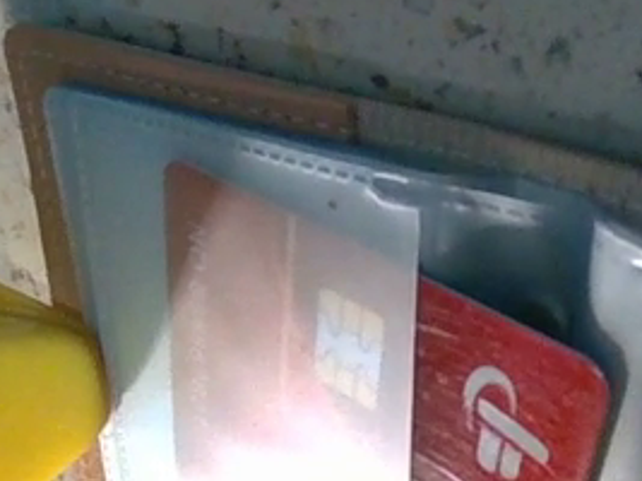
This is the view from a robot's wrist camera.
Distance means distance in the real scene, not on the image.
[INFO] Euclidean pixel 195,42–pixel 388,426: 47 mm.
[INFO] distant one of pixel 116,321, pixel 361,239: Pixel 116,321.
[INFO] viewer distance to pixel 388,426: 96 mm.
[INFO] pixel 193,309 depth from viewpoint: 113 mm.
